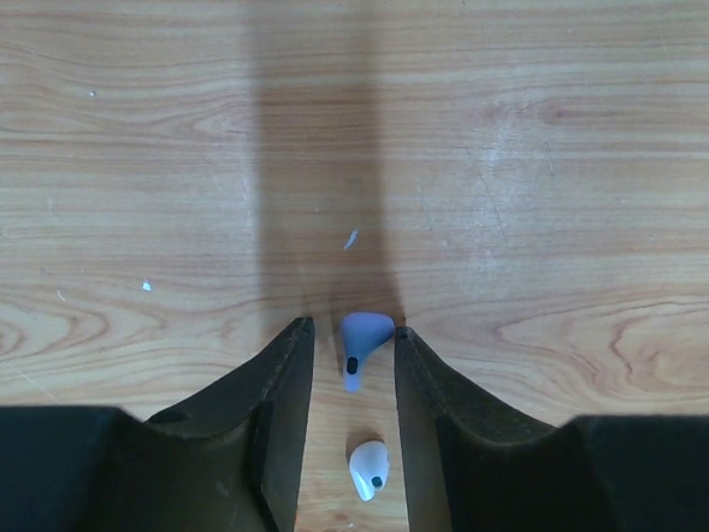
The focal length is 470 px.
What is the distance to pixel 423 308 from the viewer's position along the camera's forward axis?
14.8 cm

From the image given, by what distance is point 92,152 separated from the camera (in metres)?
0.124

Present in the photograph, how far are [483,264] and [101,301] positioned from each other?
0.118 m

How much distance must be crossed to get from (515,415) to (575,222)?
0.077 metres

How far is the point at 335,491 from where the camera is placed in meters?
0.189

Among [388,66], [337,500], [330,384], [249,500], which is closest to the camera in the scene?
[249,500]

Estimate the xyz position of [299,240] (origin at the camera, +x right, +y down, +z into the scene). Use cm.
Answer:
(-1.6, -0.7, 13.6)

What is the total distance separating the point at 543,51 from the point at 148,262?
0.397 feet

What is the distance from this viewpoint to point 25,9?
0.108m

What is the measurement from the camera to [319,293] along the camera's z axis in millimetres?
145

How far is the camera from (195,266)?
140 mm

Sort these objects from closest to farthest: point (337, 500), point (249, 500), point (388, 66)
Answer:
point (249, 500) < point (388, 66) < point (337, 500)

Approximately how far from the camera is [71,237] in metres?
0.135

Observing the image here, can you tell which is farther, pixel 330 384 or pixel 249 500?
pixel 330 384

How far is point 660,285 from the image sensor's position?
0.474 ft

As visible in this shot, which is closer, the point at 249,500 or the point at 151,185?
the point at 249,500

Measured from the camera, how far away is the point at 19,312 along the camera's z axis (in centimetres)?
14.7

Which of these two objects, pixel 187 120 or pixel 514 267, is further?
pixel 514 267

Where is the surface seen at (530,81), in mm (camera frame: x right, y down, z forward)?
(43, -46, 116)

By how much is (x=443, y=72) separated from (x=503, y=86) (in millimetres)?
16

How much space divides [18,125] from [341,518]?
182mm

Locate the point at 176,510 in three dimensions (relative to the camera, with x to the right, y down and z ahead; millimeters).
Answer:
(-18, 25, 47)

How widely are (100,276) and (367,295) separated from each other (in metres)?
0.081
